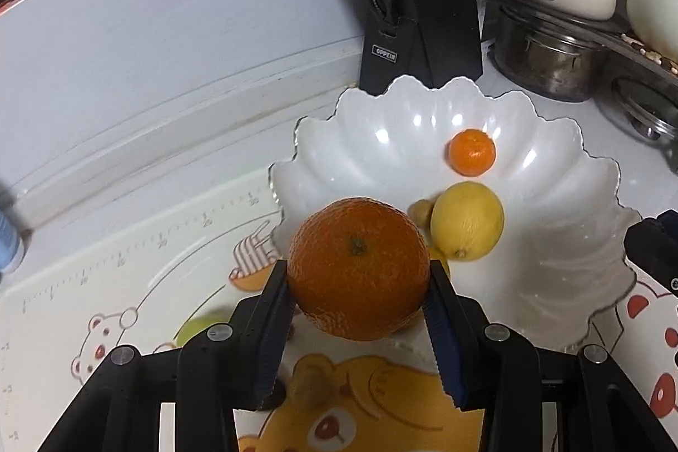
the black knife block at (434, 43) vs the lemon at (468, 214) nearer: the lemon
